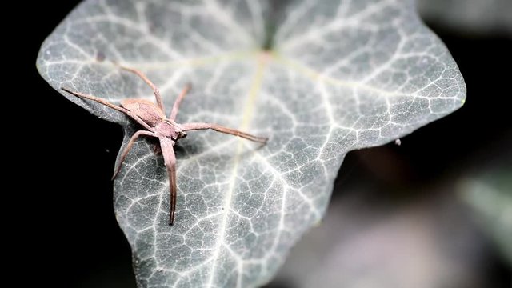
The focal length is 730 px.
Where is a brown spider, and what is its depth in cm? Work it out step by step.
Location: (162, 127)
Endpoints: (61, 87), (264, 143)
Span in the image = sqrt((264 - 61)^2 + (143 - 87)^2) = 211 px
Real span: about 3.0 cm
Distance = focal length * real span / span in the image = 730 * 3.0 / 211 = 10.4 cm
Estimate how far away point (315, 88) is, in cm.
11.4
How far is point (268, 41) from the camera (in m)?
0.12
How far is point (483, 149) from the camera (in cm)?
13.6
